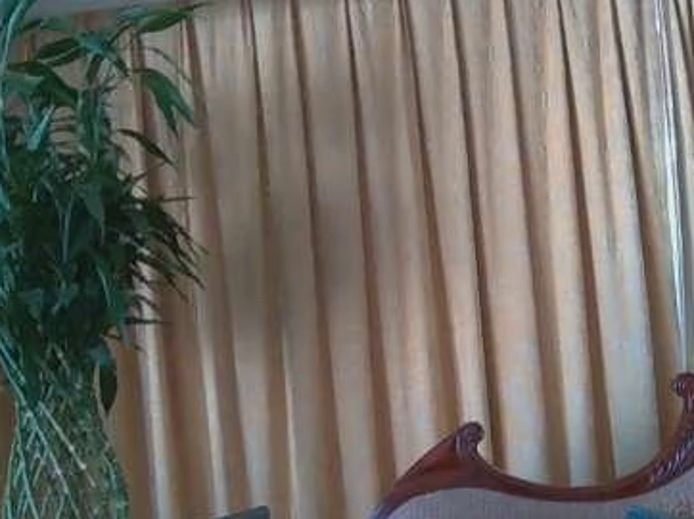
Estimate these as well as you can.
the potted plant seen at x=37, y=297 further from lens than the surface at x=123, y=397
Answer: Nope.
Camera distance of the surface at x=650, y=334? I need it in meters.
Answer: Approximately 2.325 m.
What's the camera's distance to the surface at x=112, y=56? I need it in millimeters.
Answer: Approximately 2073 mm.
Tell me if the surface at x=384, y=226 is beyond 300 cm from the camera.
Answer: Nope.
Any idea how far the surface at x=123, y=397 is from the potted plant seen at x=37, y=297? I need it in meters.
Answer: Approximately 0.831 m.
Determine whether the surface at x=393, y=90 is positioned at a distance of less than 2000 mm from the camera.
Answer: Nope.
